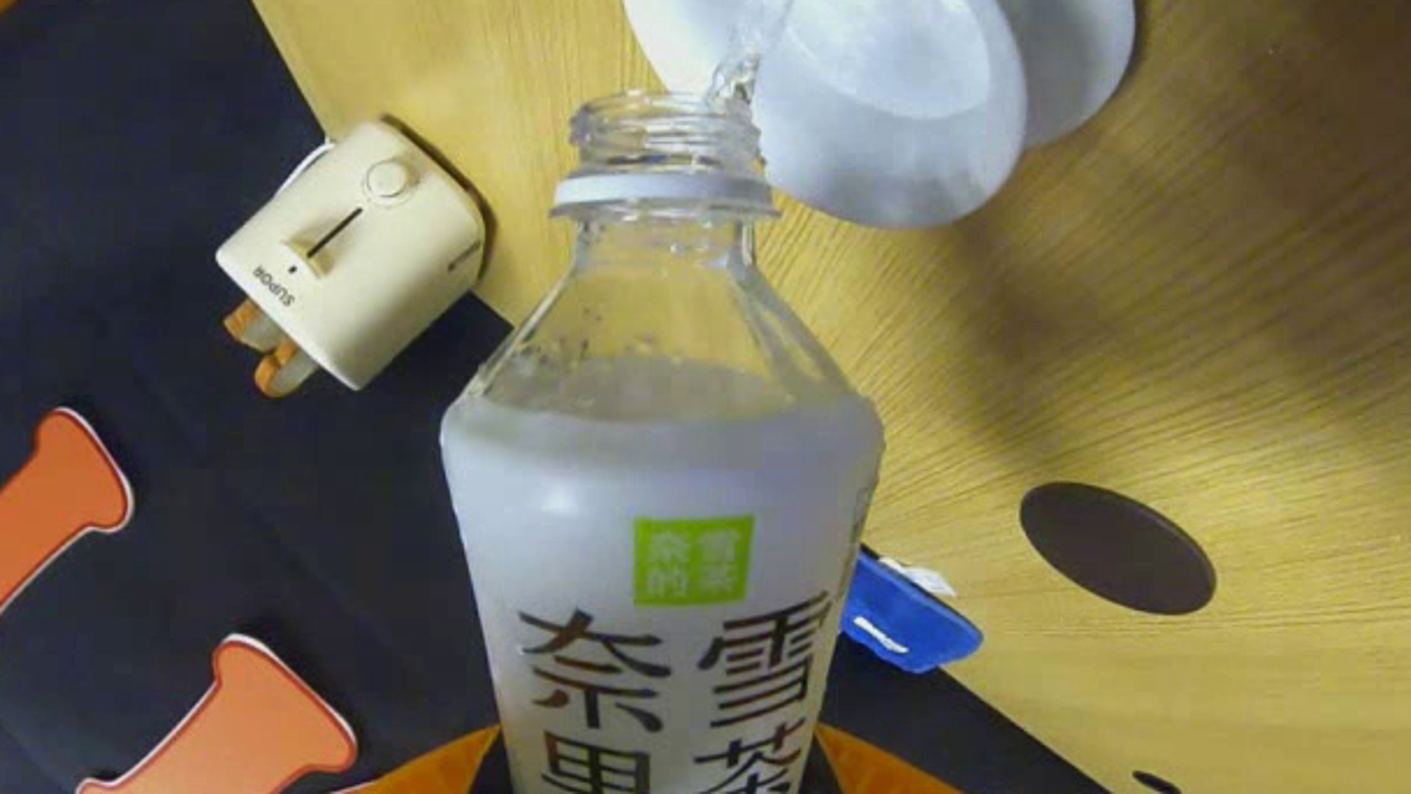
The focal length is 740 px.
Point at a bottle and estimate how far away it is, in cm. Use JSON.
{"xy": [657, 421], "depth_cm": 8.0}
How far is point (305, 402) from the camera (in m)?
0.549
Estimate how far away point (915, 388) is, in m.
0.305
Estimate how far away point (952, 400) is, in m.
0.293
